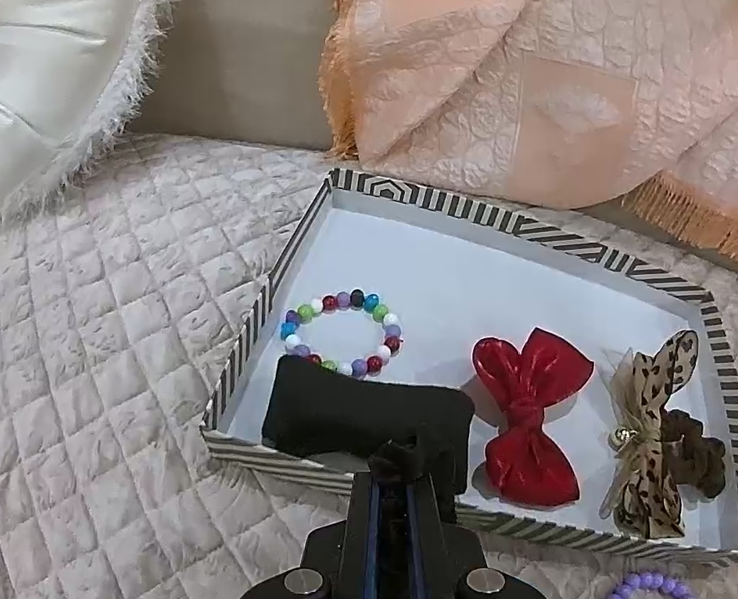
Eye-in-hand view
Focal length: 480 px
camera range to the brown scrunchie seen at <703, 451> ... 0.243 meters
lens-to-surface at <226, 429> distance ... 0.243 meters
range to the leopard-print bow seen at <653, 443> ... 0.249 meters
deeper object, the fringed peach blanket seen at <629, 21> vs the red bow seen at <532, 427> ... The fringed peach blanket
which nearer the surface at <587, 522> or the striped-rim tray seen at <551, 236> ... The surface at <587, 522>
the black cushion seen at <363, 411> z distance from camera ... 0.231 meters
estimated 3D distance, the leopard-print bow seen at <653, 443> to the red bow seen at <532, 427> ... 0.086 meters
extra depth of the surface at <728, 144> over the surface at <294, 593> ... 0.269 meters
